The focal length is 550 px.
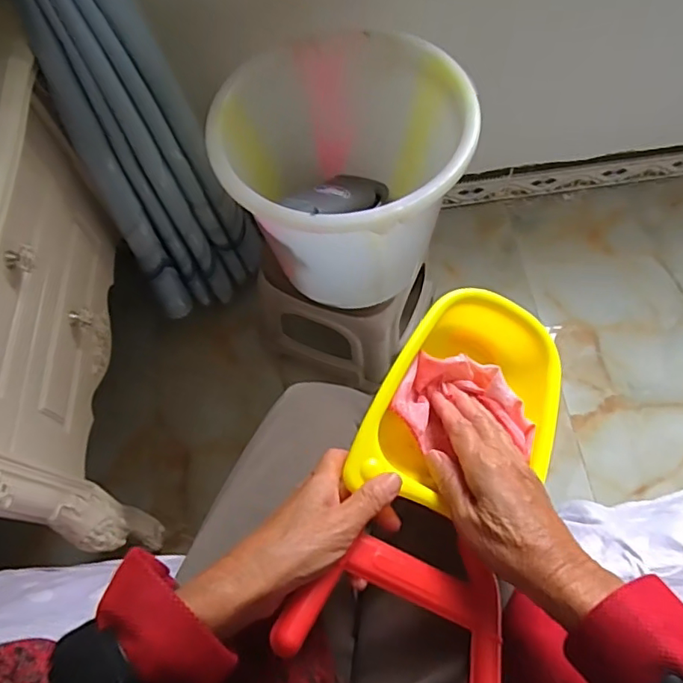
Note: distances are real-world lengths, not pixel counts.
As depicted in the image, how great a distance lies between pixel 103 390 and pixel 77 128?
1.786 feet

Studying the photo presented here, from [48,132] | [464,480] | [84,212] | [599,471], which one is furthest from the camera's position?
[599,471]

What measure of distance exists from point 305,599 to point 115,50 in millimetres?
622

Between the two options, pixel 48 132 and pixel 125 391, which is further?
pixel 125 391

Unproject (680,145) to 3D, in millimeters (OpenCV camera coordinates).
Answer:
(707, -409, 1139)

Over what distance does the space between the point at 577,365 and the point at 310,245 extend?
61.3cm

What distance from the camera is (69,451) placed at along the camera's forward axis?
741 mm

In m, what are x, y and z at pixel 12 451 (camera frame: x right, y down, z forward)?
(-0.377, 0.126, 0.624)

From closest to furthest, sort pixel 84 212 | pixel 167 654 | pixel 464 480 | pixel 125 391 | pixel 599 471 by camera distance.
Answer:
1. pixel 167 654
2. pixel 464 480
3. pixel 84 212
4. pixel 599 471
5. pixel 125 391

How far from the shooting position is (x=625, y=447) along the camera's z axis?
0.972m

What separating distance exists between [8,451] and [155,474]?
405 millimetres

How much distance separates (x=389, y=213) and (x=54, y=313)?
46.4 cm

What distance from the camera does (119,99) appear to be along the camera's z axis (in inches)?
26.50

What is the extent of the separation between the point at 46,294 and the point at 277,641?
0.583m

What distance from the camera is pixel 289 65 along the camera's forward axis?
722 mm

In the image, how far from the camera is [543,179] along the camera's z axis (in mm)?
1164

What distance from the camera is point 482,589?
0.351 meters

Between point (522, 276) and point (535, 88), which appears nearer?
point (535, 88)

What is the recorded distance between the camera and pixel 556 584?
0.954 feet

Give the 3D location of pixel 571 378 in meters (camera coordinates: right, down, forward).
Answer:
(0.433, 0.070, 1.029)

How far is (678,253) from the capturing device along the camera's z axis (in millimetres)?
1128

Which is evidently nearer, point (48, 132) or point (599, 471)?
point (48, 132)

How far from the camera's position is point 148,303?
1.089 metres
